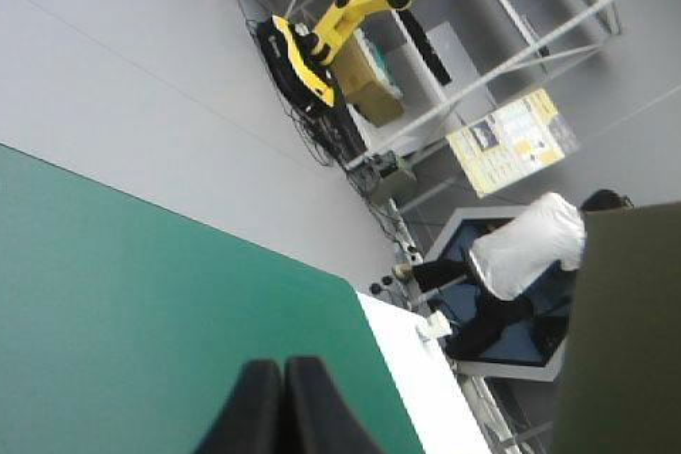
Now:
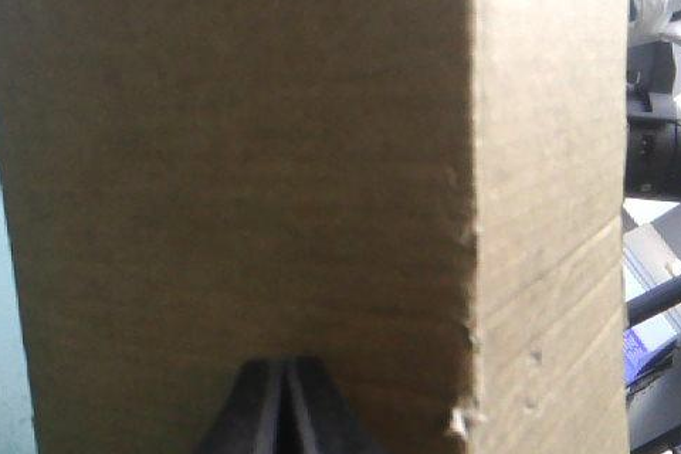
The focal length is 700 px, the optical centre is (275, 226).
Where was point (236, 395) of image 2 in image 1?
on the gripper
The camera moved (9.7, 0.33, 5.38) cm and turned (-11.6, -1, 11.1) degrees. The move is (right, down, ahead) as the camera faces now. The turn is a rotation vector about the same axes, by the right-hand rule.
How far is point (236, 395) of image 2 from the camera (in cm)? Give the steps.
In image 1: it moves with the camera, so can't triangulate
Estimated depth ≈ 10.1 cm
